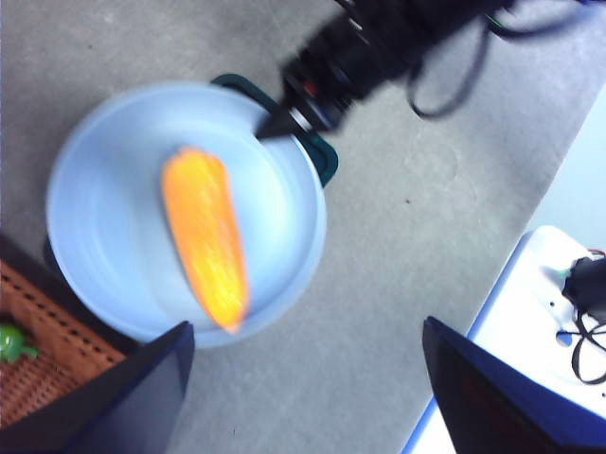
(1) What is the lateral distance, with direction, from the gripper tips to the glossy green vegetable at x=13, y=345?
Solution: About 9.0 in to the left, I think.
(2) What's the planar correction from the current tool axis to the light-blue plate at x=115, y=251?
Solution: Shift 6.4 in to the left and 2.8 in down.
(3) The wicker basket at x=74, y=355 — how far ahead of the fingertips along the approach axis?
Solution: 7.0 in forward.
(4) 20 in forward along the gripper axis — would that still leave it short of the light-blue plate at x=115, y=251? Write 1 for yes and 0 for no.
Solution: 0
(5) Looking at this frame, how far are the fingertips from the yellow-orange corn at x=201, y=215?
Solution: Around 9.1 in to the yellow-orange corn at x=201, y=215.
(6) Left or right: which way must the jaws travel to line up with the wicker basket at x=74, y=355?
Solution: I'm going with left.
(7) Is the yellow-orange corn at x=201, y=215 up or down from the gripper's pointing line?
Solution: You'd move down.
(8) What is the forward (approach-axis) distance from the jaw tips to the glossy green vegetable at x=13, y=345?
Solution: It's 6.9 in.
